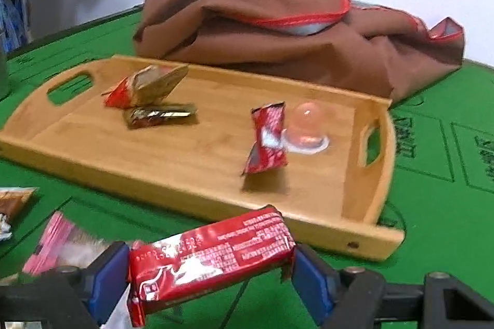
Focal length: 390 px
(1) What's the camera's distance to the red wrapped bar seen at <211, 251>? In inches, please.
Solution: Around 5.5 inches
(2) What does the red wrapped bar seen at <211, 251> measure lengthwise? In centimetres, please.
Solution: Around 6.3 centimetres
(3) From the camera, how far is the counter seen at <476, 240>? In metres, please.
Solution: Around 0.257 metres
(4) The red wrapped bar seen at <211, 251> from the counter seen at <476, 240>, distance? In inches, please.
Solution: Around 9.8 inches
